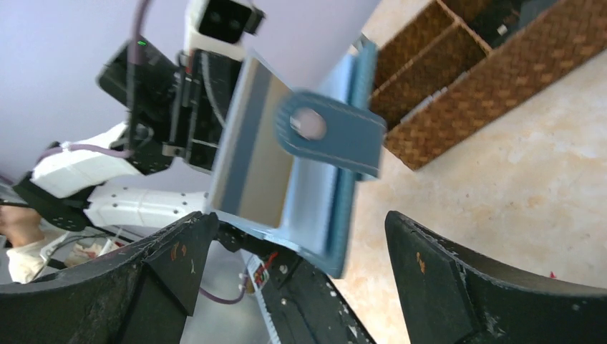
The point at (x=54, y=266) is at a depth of 681 mm.
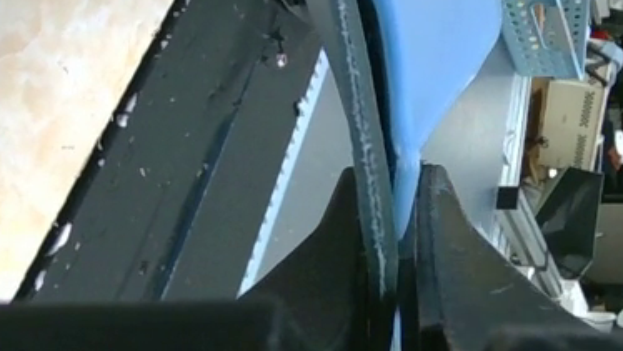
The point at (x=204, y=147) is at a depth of 380 mm.
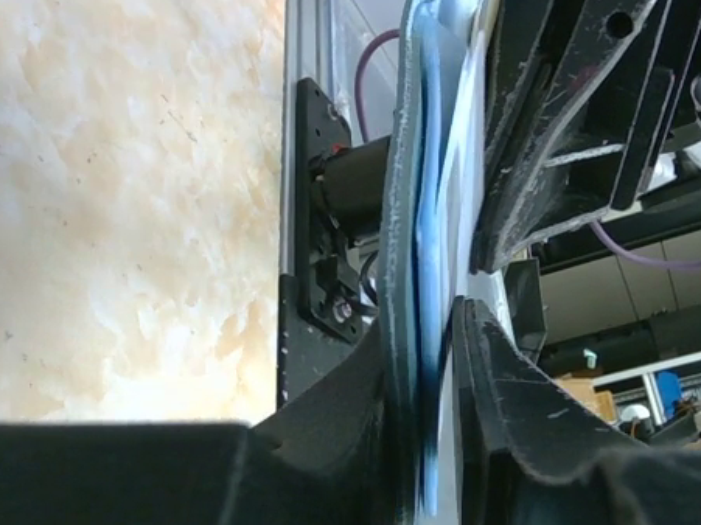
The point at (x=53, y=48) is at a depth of 287 mm.
